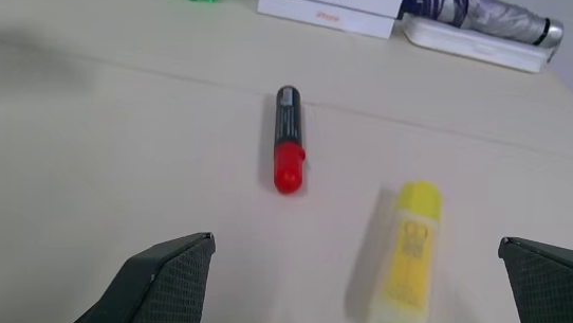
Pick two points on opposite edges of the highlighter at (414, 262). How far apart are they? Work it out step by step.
Actual size ≈ 2.1 cm
Endpoints: (385, 255), (432, 267)
Apparent size = sqrt((432 - 385)^2 + (267 - 255)^2) = 49 px
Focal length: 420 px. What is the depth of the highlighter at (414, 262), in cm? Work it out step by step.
Depth = focal length * actual size / apparent size = 420 * 2.1 / 49 = 18.0 cm
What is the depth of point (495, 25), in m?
0.556
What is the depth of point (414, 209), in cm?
21.8
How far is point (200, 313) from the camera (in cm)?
9.3
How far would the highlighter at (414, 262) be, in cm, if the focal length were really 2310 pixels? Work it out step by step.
Depth = focal length * actual size / apparent size = 2310 * 2.1 / 49 = 99.0 cm
